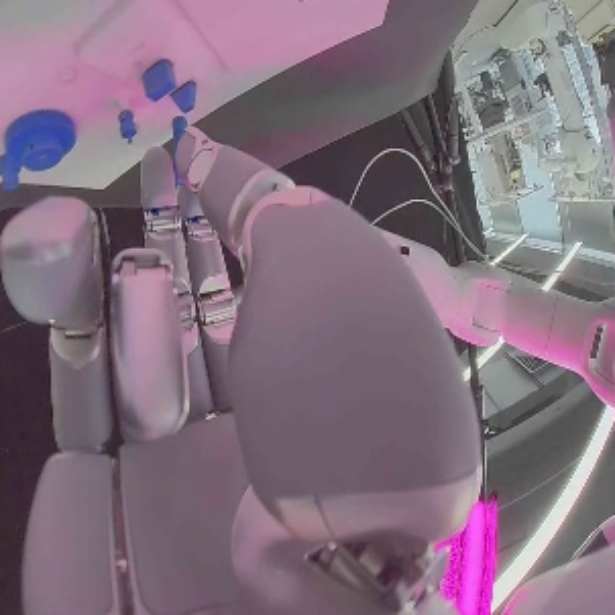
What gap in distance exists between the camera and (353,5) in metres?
0.18

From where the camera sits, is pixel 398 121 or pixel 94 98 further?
pixel 398 121

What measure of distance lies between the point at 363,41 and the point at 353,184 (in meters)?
0.43

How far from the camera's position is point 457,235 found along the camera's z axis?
0.64 meters

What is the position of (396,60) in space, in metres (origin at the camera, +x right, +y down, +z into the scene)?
(0.138, -0.272, 0.319)

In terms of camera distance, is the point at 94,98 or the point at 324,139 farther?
the point at 324,139

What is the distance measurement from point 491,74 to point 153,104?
3.92 meters

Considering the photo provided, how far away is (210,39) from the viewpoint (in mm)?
150

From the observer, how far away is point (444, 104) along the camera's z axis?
22.14 inches

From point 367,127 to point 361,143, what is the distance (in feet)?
0.12

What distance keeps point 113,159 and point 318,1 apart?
0.844 feet

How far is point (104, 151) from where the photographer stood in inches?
8.54

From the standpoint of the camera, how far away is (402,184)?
26.17 inches

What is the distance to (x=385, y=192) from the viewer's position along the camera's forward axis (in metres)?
0.67

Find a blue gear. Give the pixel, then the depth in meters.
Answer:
(37,139), 0.121 meters

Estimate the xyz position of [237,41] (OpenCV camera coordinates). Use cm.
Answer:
(-5.0, -16.4, 16.6)

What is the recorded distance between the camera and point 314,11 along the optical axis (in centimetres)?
16.8

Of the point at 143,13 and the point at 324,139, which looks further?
the point at 324,139
